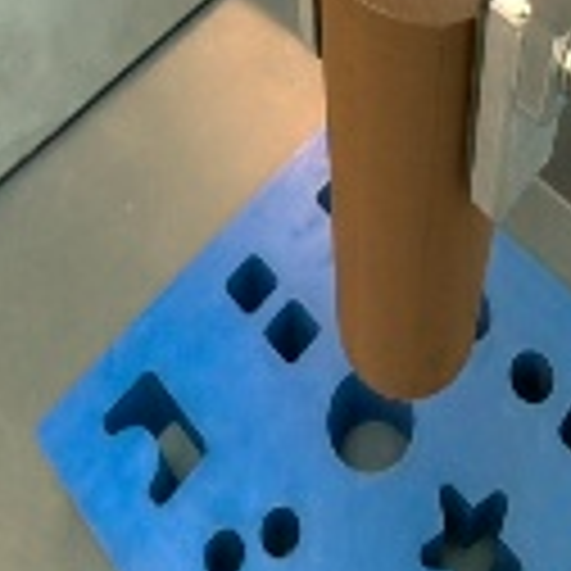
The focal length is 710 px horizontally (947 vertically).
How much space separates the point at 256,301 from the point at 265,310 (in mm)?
38

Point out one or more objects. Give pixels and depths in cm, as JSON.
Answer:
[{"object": "blue block", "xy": [314, 523], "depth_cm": 33.6}]

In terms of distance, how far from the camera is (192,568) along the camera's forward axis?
337 mm

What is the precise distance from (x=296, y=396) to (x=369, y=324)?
19.7 cm

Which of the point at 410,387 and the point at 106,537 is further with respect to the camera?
the point at 106,537

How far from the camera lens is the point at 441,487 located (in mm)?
335

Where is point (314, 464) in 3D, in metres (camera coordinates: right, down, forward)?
(0.015, 0.065, 0.348)

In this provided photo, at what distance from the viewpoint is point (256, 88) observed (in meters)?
0.53

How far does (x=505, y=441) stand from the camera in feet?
1.11

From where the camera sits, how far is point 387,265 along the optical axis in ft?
0.50

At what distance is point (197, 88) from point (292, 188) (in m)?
0.15

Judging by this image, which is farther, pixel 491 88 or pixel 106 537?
pixel 106 537

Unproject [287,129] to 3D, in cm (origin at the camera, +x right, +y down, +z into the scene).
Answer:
(0.3, -8.4, 50.8)

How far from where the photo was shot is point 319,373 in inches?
14.46

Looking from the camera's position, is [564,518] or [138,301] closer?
[564,518]

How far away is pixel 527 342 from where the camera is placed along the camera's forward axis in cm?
35.7

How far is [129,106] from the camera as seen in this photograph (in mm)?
537

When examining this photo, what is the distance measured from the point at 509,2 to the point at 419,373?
3.49 inches
